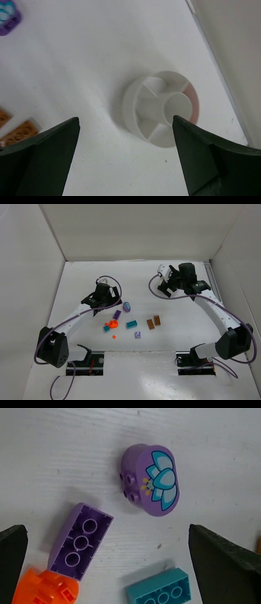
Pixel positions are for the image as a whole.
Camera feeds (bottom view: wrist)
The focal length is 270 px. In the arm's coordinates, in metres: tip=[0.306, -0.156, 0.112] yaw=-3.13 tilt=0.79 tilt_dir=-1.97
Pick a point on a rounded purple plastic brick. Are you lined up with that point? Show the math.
Rounded purple plastic brick: pixel (150, 479)
Going straight down, the gripper lands at: (68, 500)
Offset right in the picture ≈ 0.065 m
Offset up in the picture ≈ 0.018 m
Picture right, in the arm's axes = (cos(yaw), sin(yaw)) = (cos(-3.13), sin(-3.13)) = (-1.000, -0.012)
Picture up, in the arm's axes = (-sin(yaw), cos(yaw)) = (0.012, -1.000)
Move = offset right * picture right + offset up * picture up = 0.065 * (-1.000, -0.012) + 0.018 * (0.012, -1.000) = (-0.065, -0.019) m
Goal = tip + move = (0.306, -0.156) + (-0.065, -0.019) = (0.241, -0.175) m
Length of the move = sqrt((-0.065)^2 + (-0.019)^2) = 0.068 m
Lined up (within 0.02 m)? 0.068 >= 0.02, so no
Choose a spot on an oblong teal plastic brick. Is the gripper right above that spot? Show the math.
Oblong teal plastic brick: pixel (157, 594)
Going straight down, the gripper lands at: (68, 500)
Offset right in the picture ≈ 0.084 m
Offset up in the picture ≈ -0.102 m
Picture right, in the arm's axes = (cos(yaw), sin(yaw)) = (cos(-3.13), sin(-3.13)) = (-1.000, -0.012)
Picture up, in the arm's axes = (-sin(yaw), cos(yaw)) = (0.012, -1.000)
Move = offset right * picture right + offset up * picture up = 0.084 * (-1.000, -0.012) + (-0.102) * (0.012, -1.000) = (-0.085, 0.101) m
Goal = tip + move = (0.306, -0.156) + (-0.085, 0.101) = (0.221, -0.055) m
Length of the move = sqrt((-0.085)^2 + 0.101^2) = 0.132 m
Lined up (within 0.02 m)? 0.132 >= 0.02, so no
